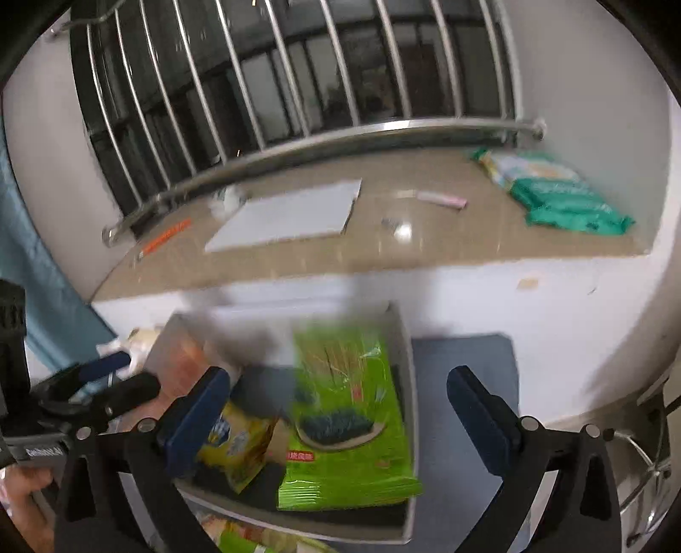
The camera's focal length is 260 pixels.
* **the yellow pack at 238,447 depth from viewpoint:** 22.4cm
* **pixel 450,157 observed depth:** 52.8cm
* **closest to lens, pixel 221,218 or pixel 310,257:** Pixel 310,257
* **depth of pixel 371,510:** 18.1cm
